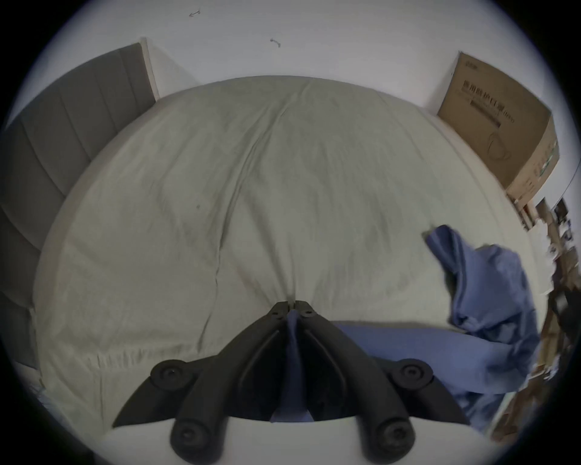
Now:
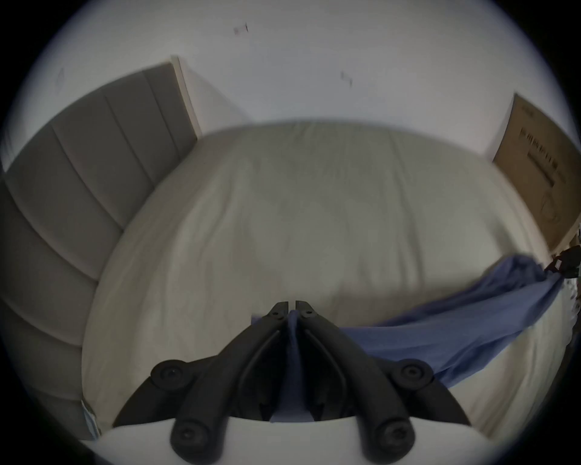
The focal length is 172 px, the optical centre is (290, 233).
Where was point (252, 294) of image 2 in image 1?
[158, 143]
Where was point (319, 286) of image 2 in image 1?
[196, 132]
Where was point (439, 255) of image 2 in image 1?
[300, 119]
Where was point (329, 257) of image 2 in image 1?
[209, 122]
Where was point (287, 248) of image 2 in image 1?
[187, 124]
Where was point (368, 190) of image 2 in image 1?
[257, 101]
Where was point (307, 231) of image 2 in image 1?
[202, 117]
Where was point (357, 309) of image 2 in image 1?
[214, 136]
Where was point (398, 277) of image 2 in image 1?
[253, 124]
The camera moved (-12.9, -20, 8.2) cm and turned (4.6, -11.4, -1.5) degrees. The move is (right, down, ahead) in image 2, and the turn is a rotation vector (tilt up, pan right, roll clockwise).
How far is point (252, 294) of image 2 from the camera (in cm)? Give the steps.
In image 1: (158, 143)
Lens distortion: too large to triangulate
Estimated depth ≈ 17.3 cm
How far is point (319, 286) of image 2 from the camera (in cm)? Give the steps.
In image 1: (196, 132)
Lens distortion: too large to triangulate
Estimated depth ≈ 17.2 cm
